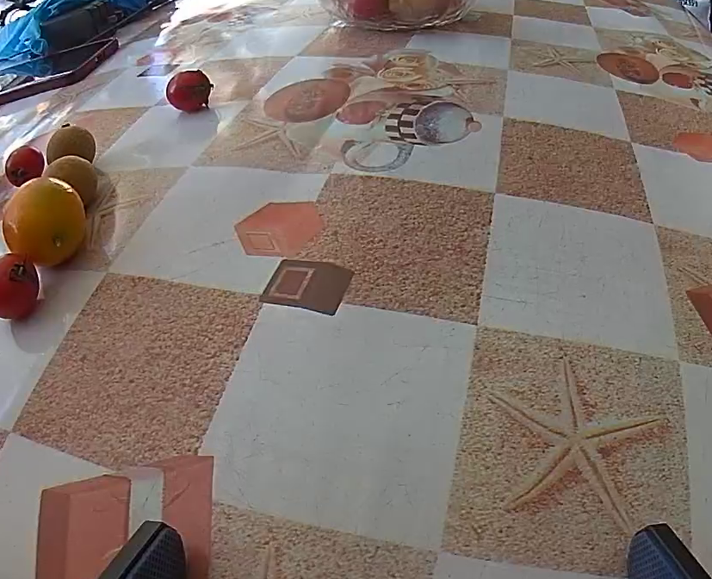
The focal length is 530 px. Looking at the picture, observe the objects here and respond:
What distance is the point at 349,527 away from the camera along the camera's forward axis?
109 mm

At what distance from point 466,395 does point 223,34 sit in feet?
1.12

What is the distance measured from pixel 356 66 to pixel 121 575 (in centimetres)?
27.7

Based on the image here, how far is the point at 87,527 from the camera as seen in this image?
0.11m

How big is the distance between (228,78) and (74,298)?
0.17m

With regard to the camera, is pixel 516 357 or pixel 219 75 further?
pixel 219 75

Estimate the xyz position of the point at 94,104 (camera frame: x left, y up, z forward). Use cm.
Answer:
(16.5, 12.2, 29.5)

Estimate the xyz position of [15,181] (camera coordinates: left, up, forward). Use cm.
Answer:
(17.1, 6.1, 22.5)

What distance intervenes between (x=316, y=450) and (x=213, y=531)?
0.105 feet

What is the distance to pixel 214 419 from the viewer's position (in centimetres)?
13.2

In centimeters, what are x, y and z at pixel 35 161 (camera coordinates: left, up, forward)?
(15.9, 6.9, 22.5)

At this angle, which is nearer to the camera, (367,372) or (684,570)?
(684,570)

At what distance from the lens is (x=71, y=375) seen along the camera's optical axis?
146 mm

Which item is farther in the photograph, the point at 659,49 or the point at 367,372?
the point at 659,49

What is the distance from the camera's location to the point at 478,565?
10.0 centimetres

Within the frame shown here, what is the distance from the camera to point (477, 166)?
20.4 centimetres

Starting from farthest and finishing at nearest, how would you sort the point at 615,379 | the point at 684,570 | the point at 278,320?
the point at 278,320 → the point at 615,379 → the point at 684,570

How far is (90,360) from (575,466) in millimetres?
141

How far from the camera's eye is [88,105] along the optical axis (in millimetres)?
297

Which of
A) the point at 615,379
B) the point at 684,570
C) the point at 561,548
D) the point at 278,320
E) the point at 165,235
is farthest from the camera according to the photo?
the point at 165,235

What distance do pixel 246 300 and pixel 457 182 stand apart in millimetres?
91

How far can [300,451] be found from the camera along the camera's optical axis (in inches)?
4.87

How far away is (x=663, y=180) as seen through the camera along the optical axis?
0.644ft
